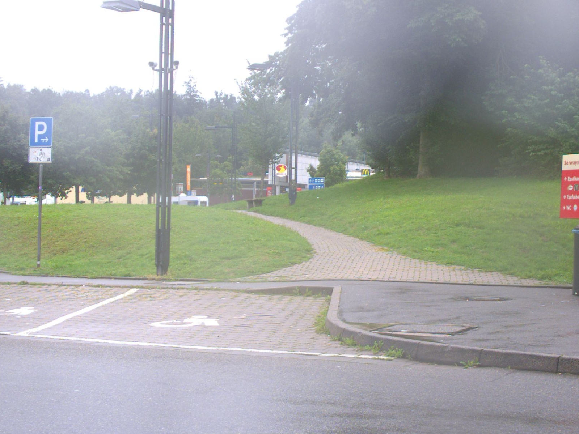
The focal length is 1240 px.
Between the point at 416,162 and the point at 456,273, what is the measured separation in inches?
1143

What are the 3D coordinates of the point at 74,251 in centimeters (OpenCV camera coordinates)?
(-481, 76, 2769)

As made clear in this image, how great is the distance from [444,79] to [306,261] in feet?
80.6

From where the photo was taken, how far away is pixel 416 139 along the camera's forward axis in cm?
5073

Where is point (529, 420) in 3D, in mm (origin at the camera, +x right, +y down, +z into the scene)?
(1685, 1420, 8739)

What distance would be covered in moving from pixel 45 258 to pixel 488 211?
35.6 feet

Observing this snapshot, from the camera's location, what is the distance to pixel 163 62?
23.1 meters

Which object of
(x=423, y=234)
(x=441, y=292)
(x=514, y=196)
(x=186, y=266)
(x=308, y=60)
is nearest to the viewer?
(x=441, y=292)

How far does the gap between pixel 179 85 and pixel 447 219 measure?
958 centimetres

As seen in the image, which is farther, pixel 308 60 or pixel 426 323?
pixel 308 60

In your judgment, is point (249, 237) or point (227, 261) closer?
point (227, 261)

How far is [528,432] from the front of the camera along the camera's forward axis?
8.14 meters

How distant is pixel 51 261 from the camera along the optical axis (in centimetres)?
2562

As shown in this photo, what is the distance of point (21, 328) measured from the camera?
1557 cm

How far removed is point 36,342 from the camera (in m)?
13.8

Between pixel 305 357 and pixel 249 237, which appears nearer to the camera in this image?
pixel 305 357

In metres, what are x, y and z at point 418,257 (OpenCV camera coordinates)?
(2.60, 0.81, 24.99)

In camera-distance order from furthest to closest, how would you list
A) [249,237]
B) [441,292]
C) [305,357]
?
[249,237] > [441,292] > [305,357]

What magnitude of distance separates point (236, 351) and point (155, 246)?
45.9 ft

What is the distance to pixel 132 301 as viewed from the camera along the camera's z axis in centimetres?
1893

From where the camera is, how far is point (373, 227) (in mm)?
32873

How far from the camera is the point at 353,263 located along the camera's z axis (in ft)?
78.5

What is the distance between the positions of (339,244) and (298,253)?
309 cm
